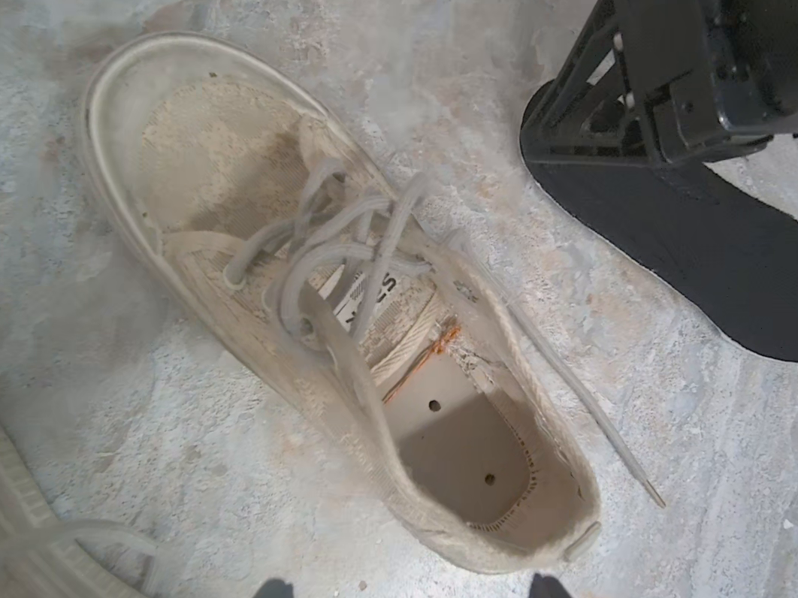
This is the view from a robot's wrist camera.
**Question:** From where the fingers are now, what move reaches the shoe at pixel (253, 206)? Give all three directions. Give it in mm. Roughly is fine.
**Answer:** Left: 64 mm; up: 32 mm; forward: 132 mm.

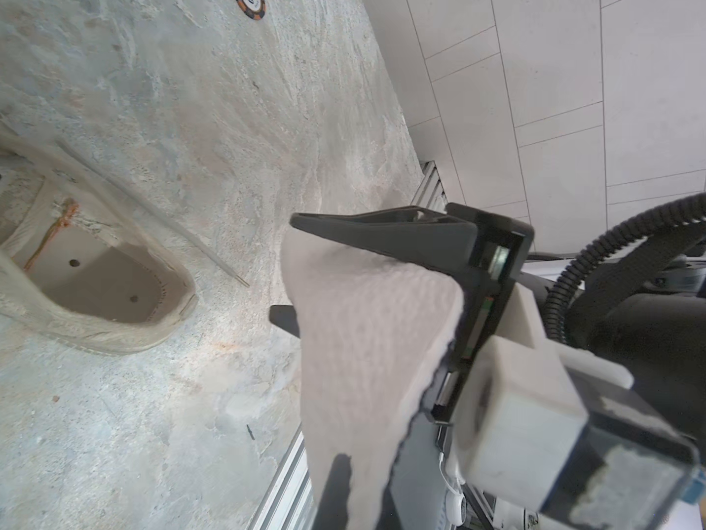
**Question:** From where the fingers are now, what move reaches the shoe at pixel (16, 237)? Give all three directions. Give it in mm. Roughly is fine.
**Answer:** Left: 179 mm; up: 26 mm; forward: 102 mm.

